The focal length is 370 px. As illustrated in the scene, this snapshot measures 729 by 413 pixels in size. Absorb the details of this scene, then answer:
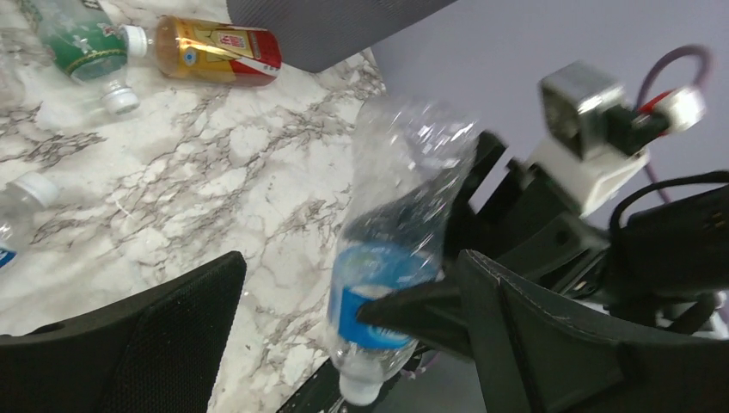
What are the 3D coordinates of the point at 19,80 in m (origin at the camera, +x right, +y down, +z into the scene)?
(-0.324, -0.122, 0.344)

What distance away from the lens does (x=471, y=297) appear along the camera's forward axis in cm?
13.2

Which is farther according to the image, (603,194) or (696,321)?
(696,321)

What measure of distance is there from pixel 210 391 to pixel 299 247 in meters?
0.433

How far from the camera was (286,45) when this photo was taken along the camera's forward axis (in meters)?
0.548

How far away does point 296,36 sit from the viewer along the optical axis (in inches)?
20.80

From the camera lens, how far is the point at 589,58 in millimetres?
616

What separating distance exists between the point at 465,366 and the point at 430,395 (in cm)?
14.7

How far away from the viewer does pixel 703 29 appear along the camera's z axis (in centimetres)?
52.9

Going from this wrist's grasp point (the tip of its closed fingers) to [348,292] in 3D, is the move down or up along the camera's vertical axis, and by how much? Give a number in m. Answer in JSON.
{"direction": "down", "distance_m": 0.028}

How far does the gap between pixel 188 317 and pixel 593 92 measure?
0.660ft

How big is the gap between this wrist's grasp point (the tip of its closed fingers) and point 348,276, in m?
0.065

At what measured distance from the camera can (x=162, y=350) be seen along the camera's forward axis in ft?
0.293

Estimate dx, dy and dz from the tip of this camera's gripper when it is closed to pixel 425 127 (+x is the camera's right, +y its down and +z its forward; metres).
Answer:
(0.038, -0.063, 0.049)

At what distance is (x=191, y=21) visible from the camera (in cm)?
42.2

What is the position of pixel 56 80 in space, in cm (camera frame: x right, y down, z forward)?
(-30.8, -12.9, 36.5)

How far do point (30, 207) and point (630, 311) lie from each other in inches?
18.57

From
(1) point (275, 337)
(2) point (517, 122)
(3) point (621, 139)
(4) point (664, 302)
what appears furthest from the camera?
(2) point (517, 122)

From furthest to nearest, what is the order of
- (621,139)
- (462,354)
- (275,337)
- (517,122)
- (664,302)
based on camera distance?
(517,122), (275,337), (664,302), (462,354), (621,139)

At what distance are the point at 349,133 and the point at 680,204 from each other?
534 mm

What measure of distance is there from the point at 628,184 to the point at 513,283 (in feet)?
2.254

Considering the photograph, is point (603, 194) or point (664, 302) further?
point (664, 302)

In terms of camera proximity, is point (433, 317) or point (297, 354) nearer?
point (433, 317)

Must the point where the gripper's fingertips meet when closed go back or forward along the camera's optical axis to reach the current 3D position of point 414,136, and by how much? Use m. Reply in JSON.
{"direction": "forward", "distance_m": 0.049}

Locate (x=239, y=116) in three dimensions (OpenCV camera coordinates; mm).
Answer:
(-178, -131, 515)

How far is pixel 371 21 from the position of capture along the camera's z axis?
1.663 ft

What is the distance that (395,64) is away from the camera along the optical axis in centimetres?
81.7
